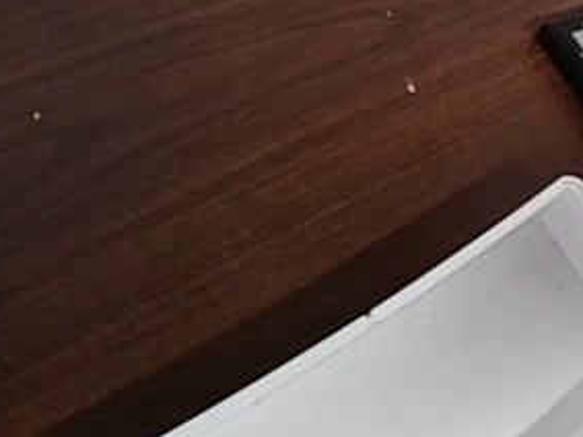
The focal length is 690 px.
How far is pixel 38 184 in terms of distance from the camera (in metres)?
0.312

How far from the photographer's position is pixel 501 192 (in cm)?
35.9

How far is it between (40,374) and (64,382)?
0.038 ft

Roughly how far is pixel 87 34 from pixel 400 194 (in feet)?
0.609

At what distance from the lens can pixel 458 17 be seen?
407mm

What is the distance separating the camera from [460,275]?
330 millimetres

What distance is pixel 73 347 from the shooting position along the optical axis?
28.5 cm

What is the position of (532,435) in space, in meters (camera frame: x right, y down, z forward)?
(0.114, 0.102, 0.304)

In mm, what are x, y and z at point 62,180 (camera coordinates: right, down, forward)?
(-108, -18, 315)

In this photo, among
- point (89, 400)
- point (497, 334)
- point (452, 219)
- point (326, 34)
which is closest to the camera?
point (89, 400)

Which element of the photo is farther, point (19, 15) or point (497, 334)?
point (19, 15)

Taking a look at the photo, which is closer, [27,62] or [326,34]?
[27,62]

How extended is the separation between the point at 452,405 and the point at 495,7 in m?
0.254

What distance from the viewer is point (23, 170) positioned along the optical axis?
12.34 inches

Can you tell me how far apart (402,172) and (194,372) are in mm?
146

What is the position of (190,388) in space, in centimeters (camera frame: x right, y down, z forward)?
(-4.3, 7.3, 28.8)

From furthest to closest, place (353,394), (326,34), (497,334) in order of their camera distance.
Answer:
(326,34) > (497,334) > (353,394)

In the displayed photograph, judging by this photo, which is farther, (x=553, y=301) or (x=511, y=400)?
(x=553, y=301)

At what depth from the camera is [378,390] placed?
0.985ft

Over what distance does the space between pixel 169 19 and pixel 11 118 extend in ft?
0.337

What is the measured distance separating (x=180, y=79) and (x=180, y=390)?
6.26 inches

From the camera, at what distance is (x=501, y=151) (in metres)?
0.370

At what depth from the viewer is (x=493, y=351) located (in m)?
0.318
